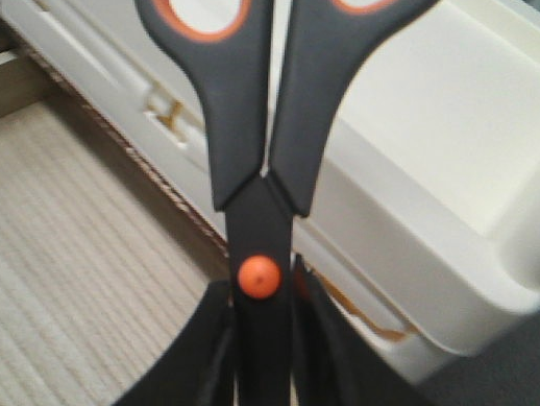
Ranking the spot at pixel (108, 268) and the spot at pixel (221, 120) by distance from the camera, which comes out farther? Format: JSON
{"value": "spot at pixel (108, 268)"}

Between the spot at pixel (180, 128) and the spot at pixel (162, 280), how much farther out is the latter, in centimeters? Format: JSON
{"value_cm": 8.6}

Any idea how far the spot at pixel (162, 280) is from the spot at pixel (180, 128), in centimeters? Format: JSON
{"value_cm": 12.7}

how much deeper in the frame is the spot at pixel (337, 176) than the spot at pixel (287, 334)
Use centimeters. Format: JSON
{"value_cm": 9.0}

